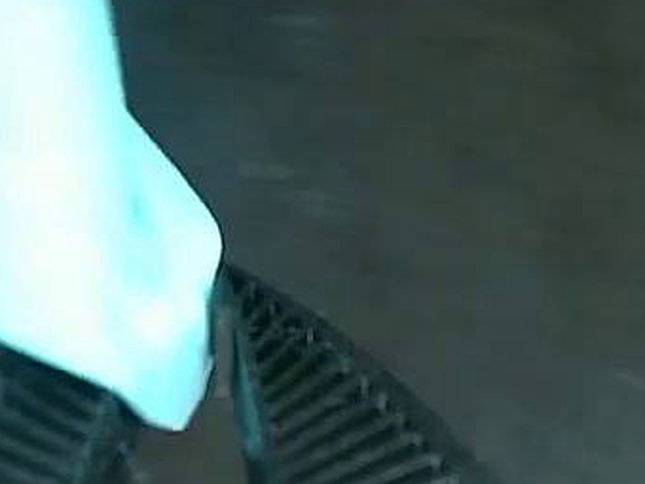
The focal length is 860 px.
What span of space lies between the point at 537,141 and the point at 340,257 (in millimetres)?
43

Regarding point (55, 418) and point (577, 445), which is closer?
point (55, 418)

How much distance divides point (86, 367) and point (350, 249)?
0.07 meters

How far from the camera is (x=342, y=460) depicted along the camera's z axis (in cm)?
9.5

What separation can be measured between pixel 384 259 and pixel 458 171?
22 millimetres

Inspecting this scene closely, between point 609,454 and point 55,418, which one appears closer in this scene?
point 55,418

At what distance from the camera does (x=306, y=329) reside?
115 mm

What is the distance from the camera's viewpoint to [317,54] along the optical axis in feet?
0.52

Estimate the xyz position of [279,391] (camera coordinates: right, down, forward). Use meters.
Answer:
(-0.005, 0.018, 0.104)

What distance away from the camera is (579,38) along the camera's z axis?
0.16m

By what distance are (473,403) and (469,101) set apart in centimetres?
6.0

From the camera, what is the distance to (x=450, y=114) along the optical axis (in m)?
0.16

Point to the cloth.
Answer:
(8, 82)

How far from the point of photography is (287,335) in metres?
0.11

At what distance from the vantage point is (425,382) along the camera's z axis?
17.8 cm

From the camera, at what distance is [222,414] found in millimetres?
174

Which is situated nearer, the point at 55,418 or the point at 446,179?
the point at 55,418

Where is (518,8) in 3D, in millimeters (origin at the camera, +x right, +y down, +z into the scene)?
(36, -43, 160)
